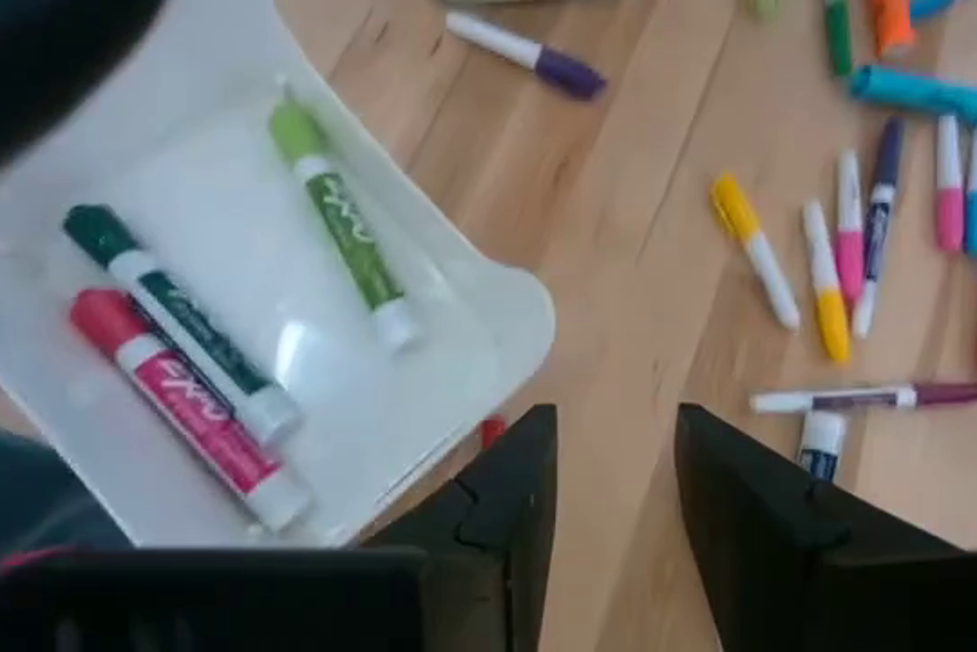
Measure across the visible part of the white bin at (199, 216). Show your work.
True span ≈ 21.3 cm
Edge pixels: (64, 124), (408, 487)
Span in the image = √((408 − 64)² + (487 − 124)²) = 500 px
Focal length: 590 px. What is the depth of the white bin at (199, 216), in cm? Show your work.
Distance from the camera = focal length × true span / span in the image = 590 × 21.3 / 500 = 25.1 cm
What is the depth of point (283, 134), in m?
0.259
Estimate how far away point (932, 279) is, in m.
0.328
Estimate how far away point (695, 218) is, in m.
0.305
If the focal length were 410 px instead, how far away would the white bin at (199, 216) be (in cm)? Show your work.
Distance from the camera = focal length × true span / span in the image = 410 × 21.3 / 500 = 17.5 cm
